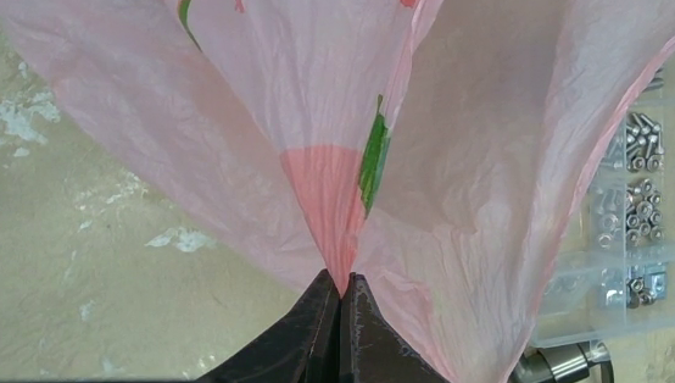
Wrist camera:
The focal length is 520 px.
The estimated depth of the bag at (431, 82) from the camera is 320 mm.
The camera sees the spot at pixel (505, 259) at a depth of 257 mm.
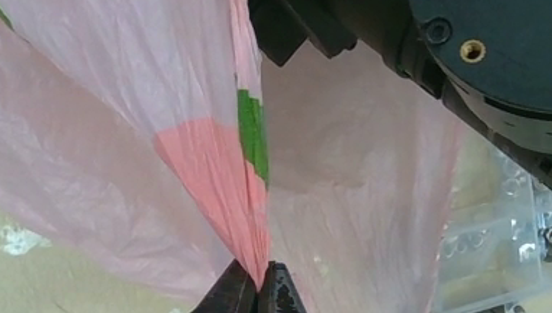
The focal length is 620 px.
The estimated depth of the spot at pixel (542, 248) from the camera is 381 mm.
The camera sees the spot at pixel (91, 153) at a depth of 306 mm.
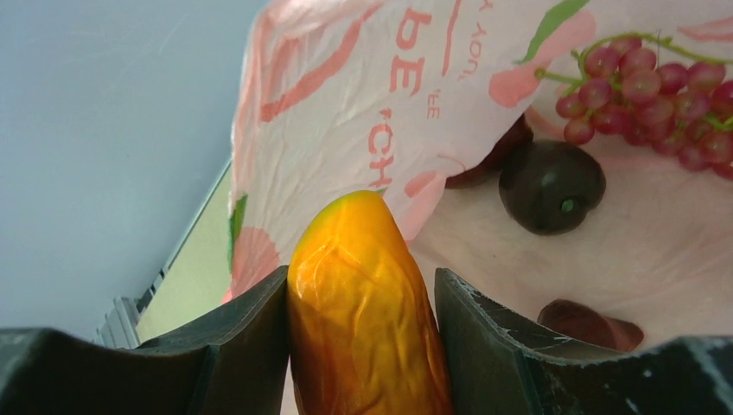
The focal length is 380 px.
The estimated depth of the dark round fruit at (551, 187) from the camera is 235 mm.
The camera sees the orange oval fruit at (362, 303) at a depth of 113 mm.
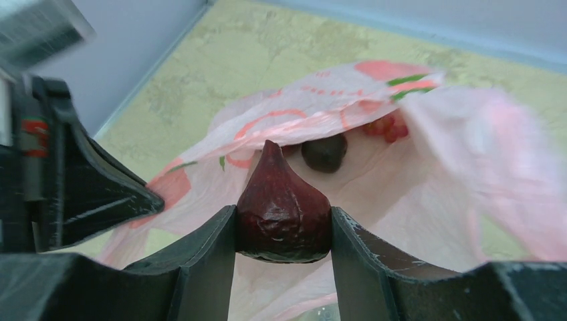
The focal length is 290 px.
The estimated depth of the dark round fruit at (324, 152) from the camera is 395 mm.
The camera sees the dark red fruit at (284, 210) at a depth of 124 mm.
